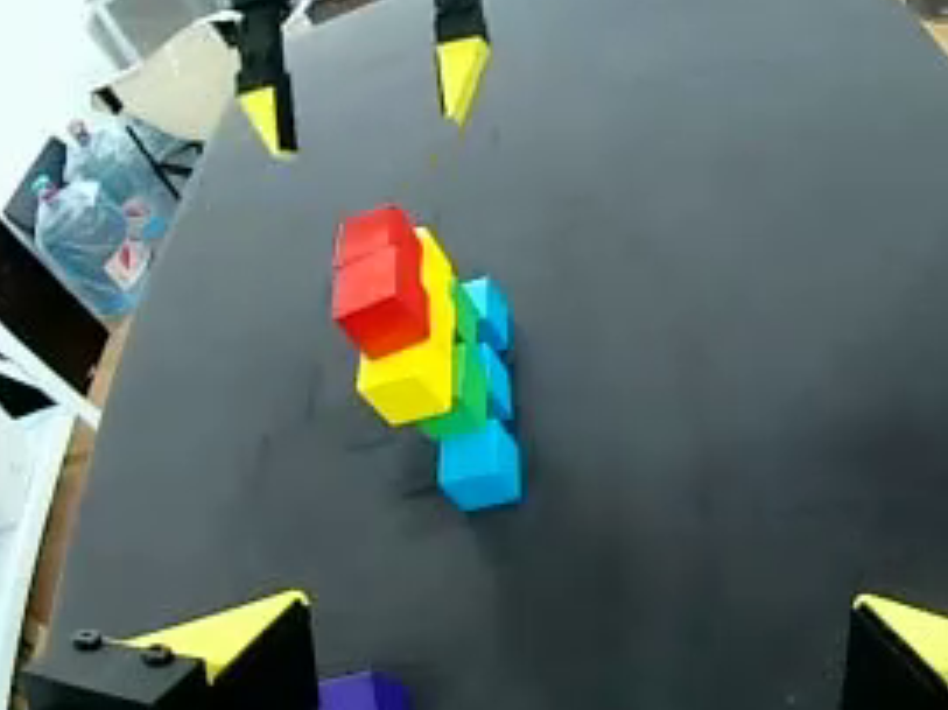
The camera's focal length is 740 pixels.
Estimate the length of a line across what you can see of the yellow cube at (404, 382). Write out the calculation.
Physical size ≈ 5.2 cm
Edge pixels: (379, 414), (452, 325)
Apparent size = sqrt((452 - 379)^2 + (414 - 325)^2) = 115 px
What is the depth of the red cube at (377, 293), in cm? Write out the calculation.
Physical size ≈ 4.2 cm
Edge pixels: (371, 253), (388, 353)
Apparent size = sqrt((388 - 371)^2 + (353 - 253)^2) = 101 px
Depth = focal length * physical size / apparent size = 740 * 4.2 / 101 = 30.8 cm
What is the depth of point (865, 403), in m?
0.32
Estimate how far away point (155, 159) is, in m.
1.72
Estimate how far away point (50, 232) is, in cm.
173.3
